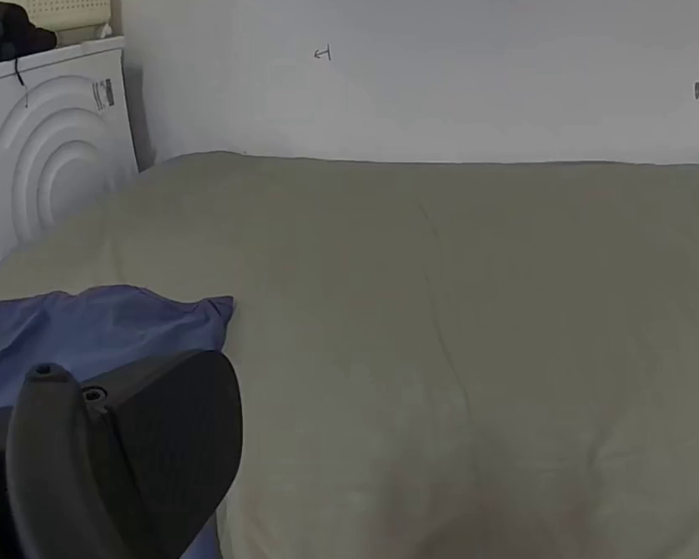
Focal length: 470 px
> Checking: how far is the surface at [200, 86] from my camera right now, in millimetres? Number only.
1287
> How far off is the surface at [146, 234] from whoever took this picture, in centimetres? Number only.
86.4
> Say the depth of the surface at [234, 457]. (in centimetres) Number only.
9.8
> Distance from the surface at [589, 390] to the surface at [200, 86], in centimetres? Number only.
127.0
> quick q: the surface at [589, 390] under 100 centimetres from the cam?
yes
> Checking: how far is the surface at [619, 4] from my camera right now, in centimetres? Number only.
83.1
